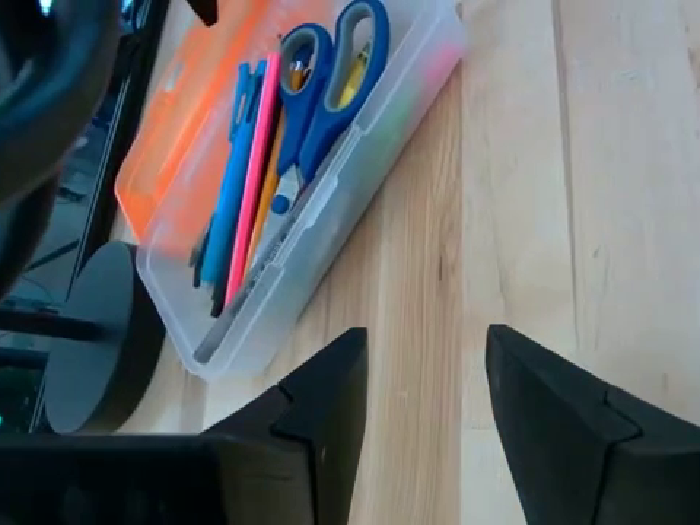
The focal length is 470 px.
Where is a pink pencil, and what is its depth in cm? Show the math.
Location: (271, 78)
Edges: (233, 294), (277, 53)
Apparent span = √((277 − 233)² + (294 − 53)²) = 245 px
True span ≈ 13.9 cm
Distance from the camera = focal length × true span / apparent span = 470 × 13.9 / 245 = 26.7 cm
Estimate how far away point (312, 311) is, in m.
0.243
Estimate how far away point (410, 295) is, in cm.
20.6
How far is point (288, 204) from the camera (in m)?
0.246
